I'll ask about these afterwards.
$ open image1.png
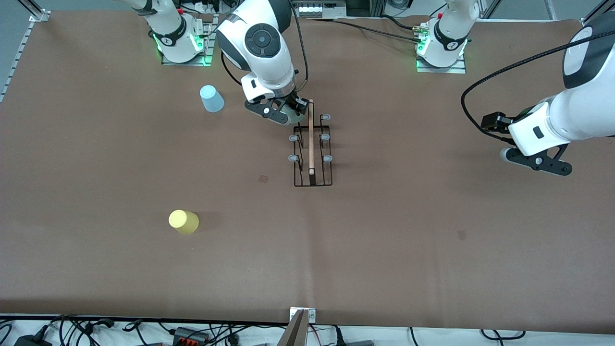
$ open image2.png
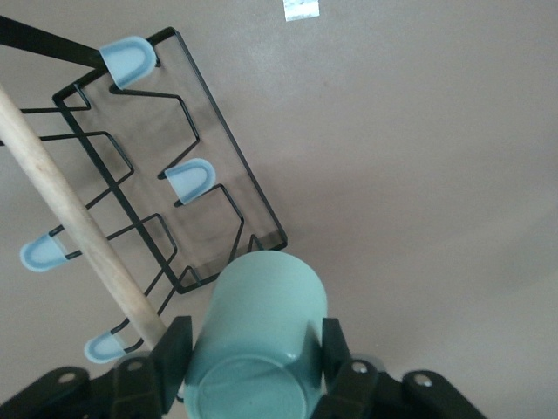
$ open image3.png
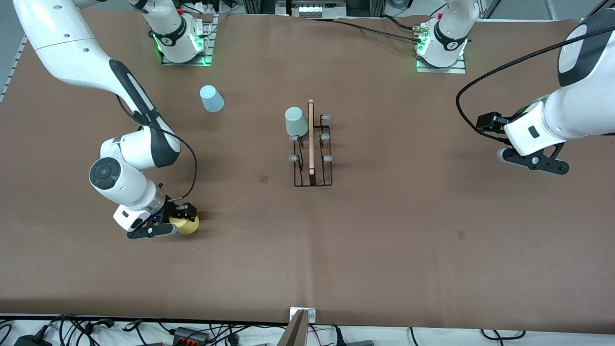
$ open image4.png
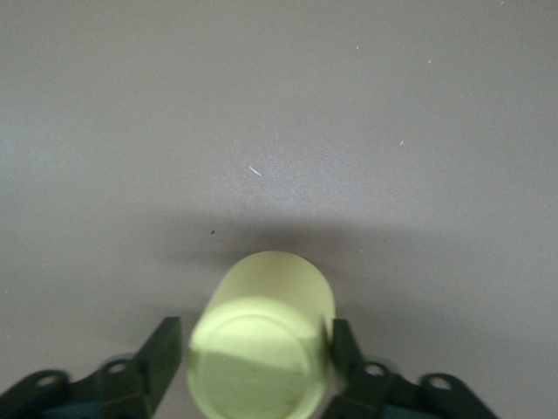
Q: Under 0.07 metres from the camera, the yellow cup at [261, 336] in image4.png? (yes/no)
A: No.
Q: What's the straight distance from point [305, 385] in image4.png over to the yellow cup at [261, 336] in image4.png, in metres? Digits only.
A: 0.025
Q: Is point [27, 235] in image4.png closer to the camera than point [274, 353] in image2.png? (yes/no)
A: No.
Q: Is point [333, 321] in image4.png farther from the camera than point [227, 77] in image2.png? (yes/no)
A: No.
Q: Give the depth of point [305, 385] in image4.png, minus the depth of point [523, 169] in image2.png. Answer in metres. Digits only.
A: -0.203
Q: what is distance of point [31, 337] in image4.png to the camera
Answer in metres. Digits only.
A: 0.221
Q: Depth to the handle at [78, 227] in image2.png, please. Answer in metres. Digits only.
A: 0.160
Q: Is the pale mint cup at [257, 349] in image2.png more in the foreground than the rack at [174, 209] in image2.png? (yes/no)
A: Yes.
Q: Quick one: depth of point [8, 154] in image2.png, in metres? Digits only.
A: 0.330
